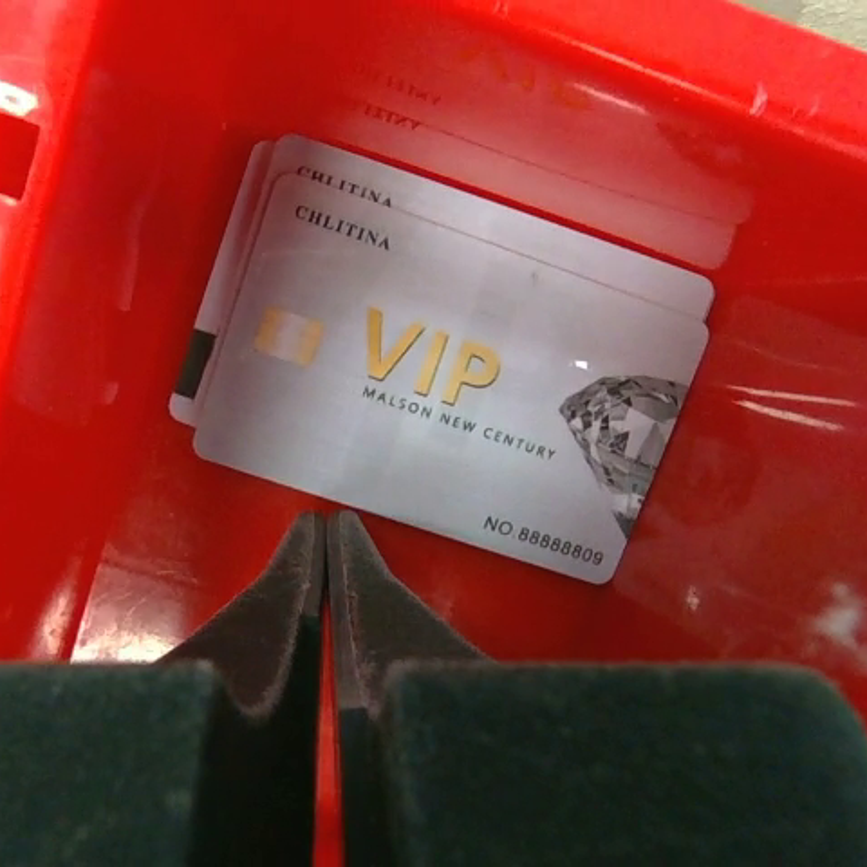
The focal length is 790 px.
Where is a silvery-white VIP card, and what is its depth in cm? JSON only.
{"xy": [450, 387], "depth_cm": 14.6}
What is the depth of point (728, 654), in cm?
11.9
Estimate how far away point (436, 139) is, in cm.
13.4
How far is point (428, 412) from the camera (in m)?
0.15
